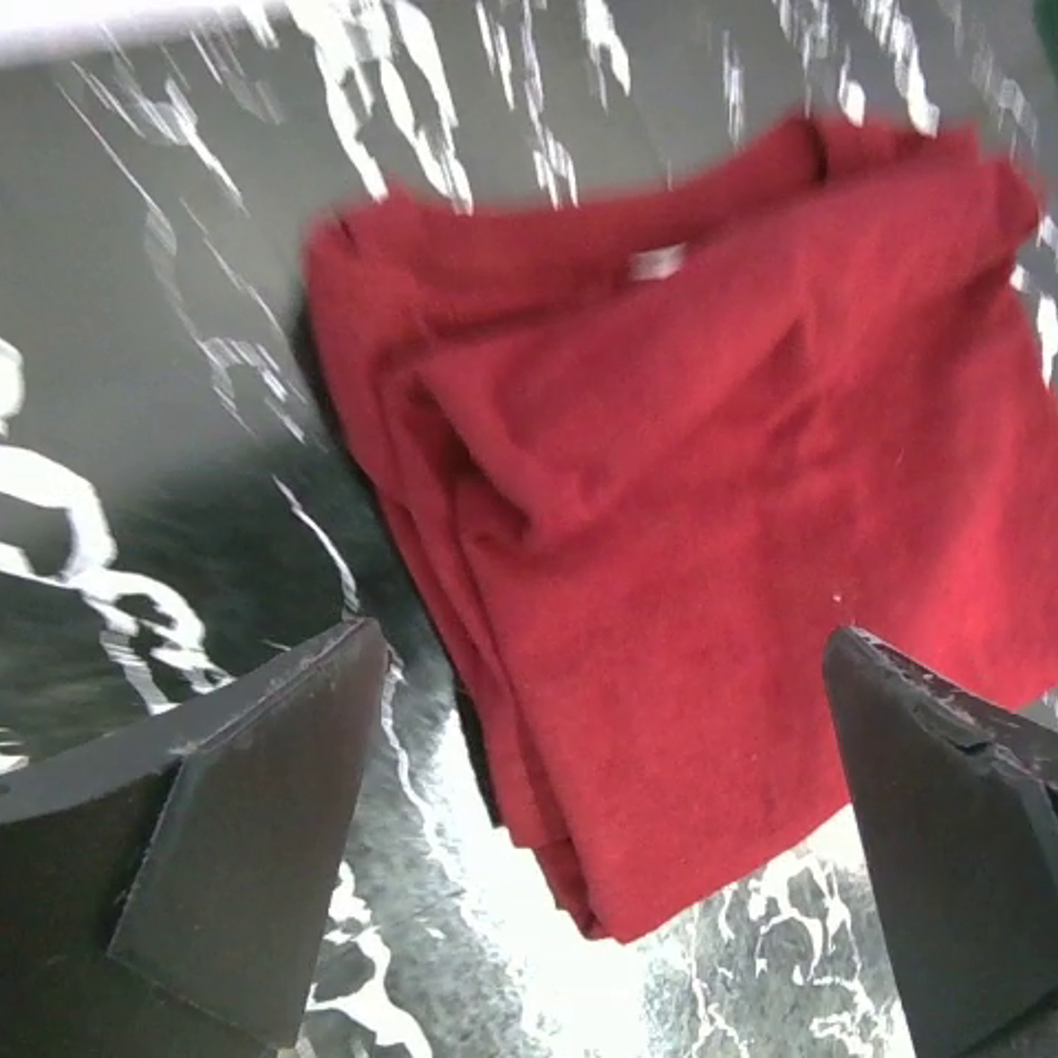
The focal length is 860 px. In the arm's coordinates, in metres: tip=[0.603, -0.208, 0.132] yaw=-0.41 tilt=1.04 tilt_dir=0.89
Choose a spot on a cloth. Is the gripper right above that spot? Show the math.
Cloth: at (558, 490)
Where the gripper would land: (454, 643)
Gap right in the image ≈ 0.017 m
Gap up in the image ≈ 0.039 m
Image right, in the arm's axes = (cos(yaw), sin(yaw)) = (cos(-0.41), sin(-0.41)) = (0.917, -0.399)
Image up, in the arm's axes = (-sin(yaw), cos(yaw)) = (0.399, 0.917)
Move = gap right × image right + gap up × image up = 0.017 × (0.917, -0.399) + 0.039 × (0.399, 0.917) = (0.031, 0.029) m
Goal = tip + move = (0.603, -0.208) + (0.031, 0.029) = (0.634, -0.179) m
Length of the move = √(0.031² + 0.029²) = 0.042 m
Lined up (within 0.02 m)? 0.042 ≥ 0.02, so no
